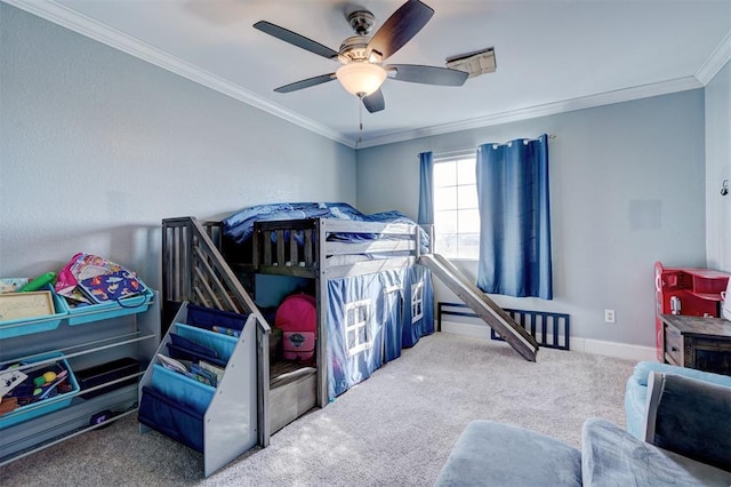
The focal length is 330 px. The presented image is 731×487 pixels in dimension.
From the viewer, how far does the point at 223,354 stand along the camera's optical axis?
1849 millimetres

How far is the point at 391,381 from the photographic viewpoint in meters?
2.68

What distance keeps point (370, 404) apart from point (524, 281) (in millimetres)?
2136

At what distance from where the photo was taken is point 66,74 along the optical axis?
6.66ft

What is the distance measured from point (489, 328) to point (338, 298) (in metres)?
2.16

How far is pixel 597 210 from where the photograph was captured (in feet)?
10.6

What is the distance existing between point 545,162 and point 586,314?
5.19 ft

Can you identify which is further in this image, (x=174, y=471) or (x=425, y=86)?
(x=425, y=86)

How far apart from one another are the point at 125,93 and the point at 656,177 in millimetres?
4384

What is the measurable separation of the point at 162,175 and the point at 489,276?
3.26 metres

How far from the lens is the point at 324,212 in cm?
303

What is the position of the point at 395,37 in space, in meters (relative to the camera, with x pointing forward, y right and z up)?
(1.64, 0.15, 1.02)

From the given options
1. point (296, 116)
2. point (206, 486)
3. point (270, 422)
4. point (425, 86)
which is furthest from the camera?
point (296, 116)

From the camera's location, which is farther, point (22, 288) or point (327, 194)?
point (327, 194)

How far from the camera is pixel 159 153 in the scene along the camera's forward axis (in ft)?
8.13

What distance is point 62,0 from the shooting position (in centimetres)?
189

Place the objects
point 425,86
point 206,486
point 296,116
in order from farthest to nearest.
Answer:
point 296,116
point 425,86
point 206,486

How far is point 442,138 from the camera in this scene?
406cm

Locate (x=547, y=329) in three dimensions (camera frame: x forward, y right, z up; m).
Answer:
(3.48, 1.92, -0.91)

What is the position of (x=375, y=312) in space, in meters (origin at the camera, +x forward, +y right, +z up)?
(2.90, 0.09, -0.61)

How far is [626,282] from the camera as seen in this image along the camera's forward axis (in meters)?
3.14

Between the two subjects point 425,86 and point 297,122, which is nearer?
point 425,86

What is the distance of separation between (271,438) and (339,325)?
0.83 m
